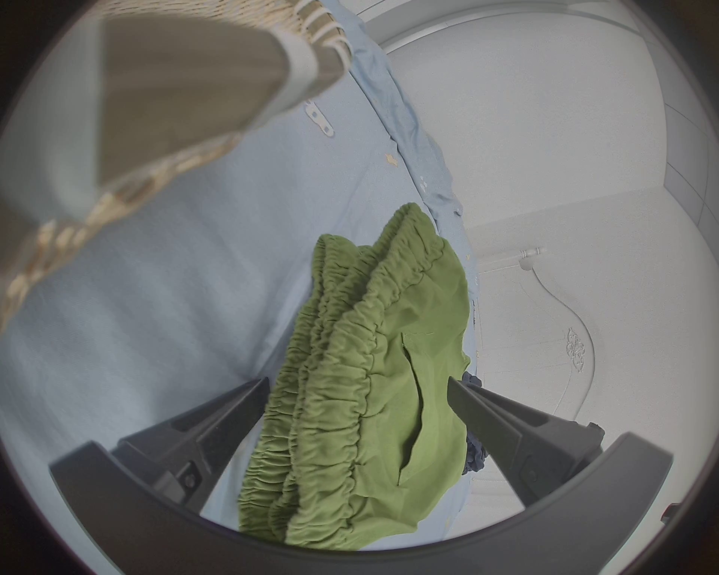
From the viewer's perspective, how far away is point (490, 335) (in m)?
0.963

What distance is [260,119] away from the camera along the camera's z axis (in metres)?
0.094

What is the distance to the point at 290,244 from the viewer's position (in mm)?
102

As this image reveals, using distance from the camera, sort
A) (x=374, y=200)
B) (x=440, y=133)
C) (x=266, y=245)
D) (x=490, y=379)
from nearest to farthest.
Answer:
(x=266, y=245) → (x=374, y=200) → (x=490, y=379) → (x=440, y=133)

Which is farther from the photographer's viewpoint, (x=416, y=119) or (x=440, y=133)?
(x=440, y=133)

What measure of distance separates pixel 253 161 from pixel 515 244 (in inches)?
67.31

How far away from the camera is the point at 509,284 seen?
1.046 m

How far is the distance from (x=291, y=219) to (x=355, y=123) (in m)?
0.224

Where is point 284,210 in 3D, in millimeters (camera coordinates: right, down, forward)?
(-43, -44, 103)

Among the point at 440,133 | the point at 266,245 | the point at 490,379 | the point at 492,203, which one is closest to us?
the point at 266,245

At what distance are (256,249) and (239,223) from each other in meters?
0.014

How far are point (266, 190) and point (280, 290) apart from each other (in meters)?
0.057

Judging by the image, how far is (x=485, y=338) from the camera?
38.13 inches

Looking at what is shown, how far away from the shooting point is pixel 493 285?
111.2 cm

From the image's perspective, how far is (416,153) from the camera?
1.342ft

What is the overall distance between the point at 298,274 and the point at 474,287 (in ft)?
2.938

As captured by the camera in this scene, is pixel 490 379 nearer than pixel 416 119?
No

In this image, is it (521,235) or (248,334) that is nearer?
(248,334)

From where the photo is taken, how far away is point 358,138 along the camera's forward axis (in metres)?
0.214

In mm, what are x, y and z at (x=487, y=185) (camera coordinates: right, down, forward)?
(1015, -818, 1261)

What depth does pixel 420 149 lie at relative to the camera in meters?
0.411

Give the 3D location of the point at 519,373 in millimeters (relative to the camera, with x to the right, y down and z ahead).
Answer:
(806, 431, 750)

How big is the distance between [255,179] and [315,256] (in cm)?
5.5
